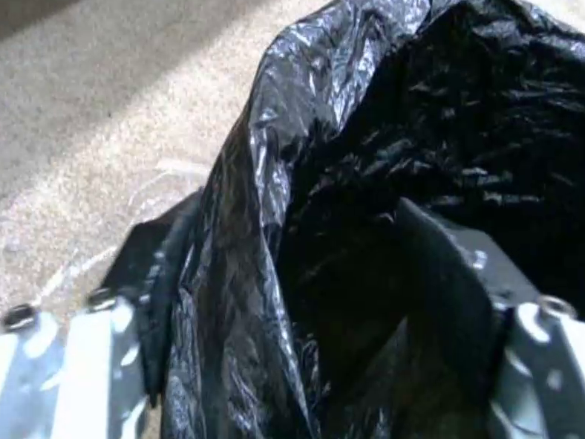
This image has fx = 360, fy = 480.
So how far away from us is point (107,14) in this picture in inches? Return JSON.
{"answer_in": 16.9}
In this photo, does point (23,194) lie less than 7.6 inches from the point the shot was taken from? Return JSON.
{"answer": false}
How far does the camera sit from point (554,1) in inches? Return JSON.
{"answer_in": 30.3}
Work out how far point (63,221) is from the camera's viewpoint. Give it in inches. Return JSON.
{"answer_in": 13.3}
